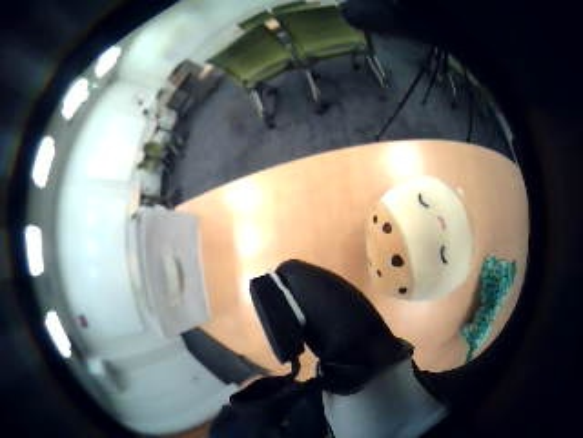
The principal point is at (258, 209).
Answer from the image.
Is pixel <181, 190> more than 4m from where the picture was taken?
no

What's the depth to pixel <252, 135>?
about 132.1cm

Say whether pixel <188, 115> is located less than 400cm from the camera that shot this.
yes

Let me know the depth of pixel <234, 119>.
about 153.1cm

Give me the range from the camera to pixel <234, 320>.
about 29.7cm

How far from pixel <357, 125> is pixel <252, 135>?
about 95.5cm

